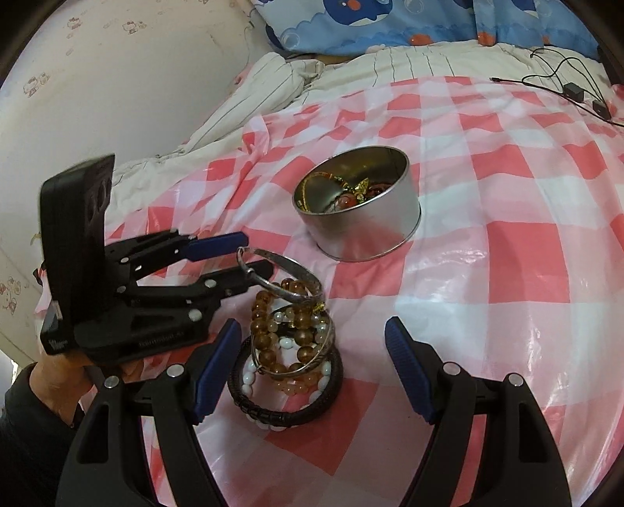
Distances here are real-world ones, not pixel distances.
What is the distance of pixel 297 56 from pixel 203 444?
3.744 ft

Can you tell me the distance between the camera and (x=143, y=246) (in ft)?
0.53

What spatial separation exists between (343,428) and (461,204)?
0.17 metres

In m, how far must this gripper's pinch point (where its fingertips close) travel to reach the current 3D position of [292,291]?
0.03

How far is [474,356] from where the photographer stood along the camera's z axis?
0.09m

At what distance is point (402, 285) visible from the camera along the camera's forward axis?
0.461ft

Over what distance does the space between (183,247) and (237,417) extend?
13.3cm

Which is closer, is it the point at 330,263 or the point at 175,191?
the point at 330,263

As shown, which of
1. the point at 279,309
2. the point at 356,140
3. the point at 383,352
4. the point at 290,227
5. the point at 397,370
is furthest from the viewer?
the point at 356,140

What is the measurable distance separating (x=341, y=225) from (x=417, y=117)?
0.24m

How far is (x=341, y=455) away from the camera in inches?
3.55

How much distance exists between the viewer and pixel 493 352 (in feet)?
0.29

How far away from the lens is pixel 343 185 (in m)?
0.22

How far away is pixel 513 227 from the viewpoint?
115 mm

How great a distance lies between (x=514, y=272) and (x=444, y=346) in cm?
6.1

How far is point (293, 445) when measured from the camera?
0.343ft

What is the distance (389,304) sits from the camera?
0.450 feet

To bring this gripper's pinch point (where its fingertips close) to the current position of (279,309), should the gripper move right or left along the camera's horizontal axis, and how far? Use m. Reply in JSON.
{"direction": "left", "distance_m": 0.023}

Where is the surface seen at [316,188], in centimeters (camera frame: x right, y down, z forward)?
(0.2, -6.8, 21.5)

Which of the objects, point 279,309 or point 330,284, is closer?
point 279,309

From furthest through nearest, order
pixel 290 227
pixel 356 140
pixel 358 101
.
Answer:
pixel 358 101
pixel 356 140
pixel 290 227

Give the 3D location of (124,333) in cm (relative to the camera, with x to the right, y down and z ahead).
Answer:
(-9.4, 3.6, 8.8)

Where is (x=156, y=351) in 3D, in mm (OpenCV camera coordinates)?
(-79, 46, 97)

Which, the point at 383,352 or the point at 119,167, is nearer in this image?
the point at 383,352

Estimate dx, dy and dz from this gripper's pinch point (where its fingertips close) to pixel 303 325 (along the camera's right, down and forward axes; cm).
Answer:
(-0.7, 0.2, 1.2)

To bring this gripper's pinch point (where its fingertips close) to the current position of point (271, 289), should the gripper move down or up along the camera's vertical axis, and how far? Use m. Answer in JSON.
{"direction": "up", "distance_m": 0.020}

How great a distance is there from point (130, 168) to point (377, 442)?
2.601ft
